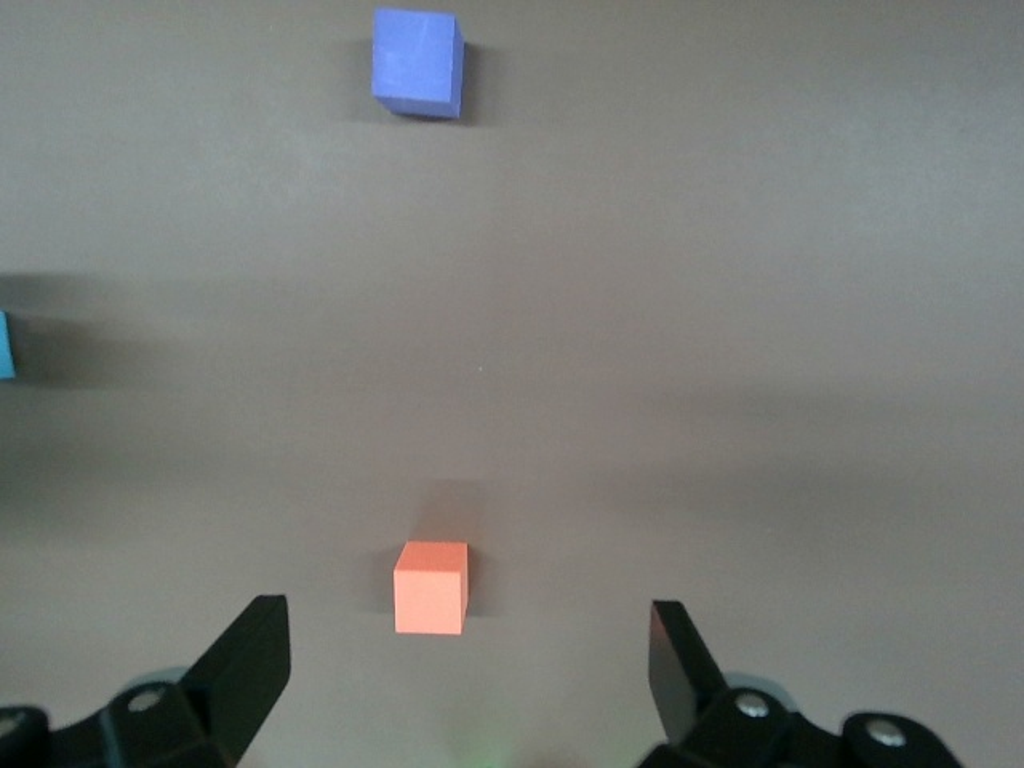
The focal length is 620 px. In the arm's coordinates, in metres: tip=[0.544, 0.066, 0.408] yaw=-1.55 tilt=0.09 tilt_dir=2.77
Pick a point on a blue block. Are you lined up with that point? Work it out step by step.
Blue block: at (418, 44)
Going straight down, the gripper lands at: (514, 363)
Gap right in the picture ~ -0.068 m
Gap up in the picture ~ 0.249 m
Picture right, in the arm's axes = (cos(yaw), sin(yaw)) = (cos(-1.55), sin(-1.55)) = (0.021, -1.000)
Picture up, in the arm's axes = (-sin(yaw), cos(yaw)) = (1.000, 0.021)
Move = gap right * picture right + gap up * picture up = -0.068 * (0.021, -1.000) + 0.249 * (1.000, 0.021) = (0.248, 0.073) m
Target = tip + move = (0.544, 0.066) + (0.248, 0.073) = (0.792, 0.139) m
Length of the move = sqrt(0.248**2 + 0.073**2) = 0.259 m
Lined up (within 0.02 m)? 0.259 >= 0.02, so no
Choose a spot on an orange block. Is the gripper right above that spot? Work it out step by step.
Orange block: at (432, 568)
Going straight down, the gripper lands at: (514, 363)
Gap right in the picture ~ -0.076 m
Gap up in the picture ~ -0.183 m
Picture right, in the arm's axes = (cos(yaw), sin(yaw)) = (cos(-1.55), sin(-1.55)) = (0.021, -1.000)
Picture up, in the arm's axes = (-sin(yaw), cos(yaw)) = (1.000, 0.021)
Move = gap right * picture right + gap up * picture up = -0.076 * (0.021, -1.000) + (-0.183) * (1.000, 0.021) = (-0.185, 0.072) m
Target = tip + move = (0.544, 0.066) + (-0.185, 0.072) = (0.359, 0.138) m
Length of the move = sqrt((-0.185)**2 + 0.072**2) = 0.199 m
Lined up (within 0.02 m)? 0.199 >= 0.02, so no
